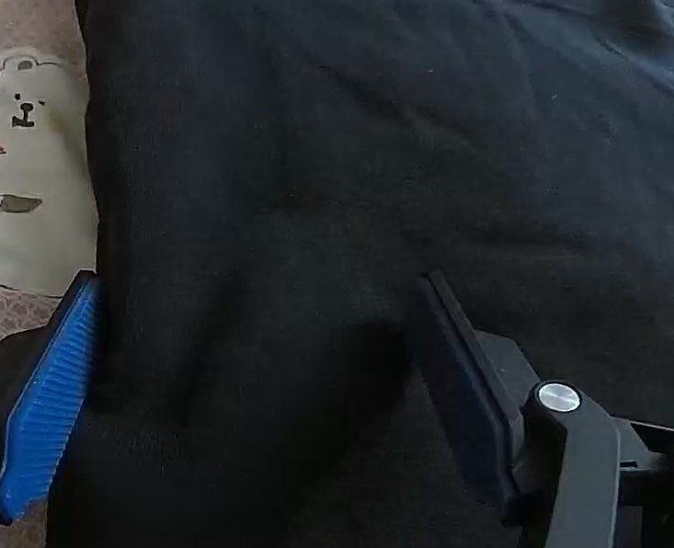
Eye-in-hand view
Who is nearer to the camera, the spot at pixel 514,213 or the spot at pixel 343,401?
the spot at pixel 343,401
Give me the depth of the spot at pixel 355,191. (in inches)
5.5 inches
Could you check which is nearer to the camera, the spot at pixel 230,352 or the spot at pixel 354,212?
the spot at pixel 230,352
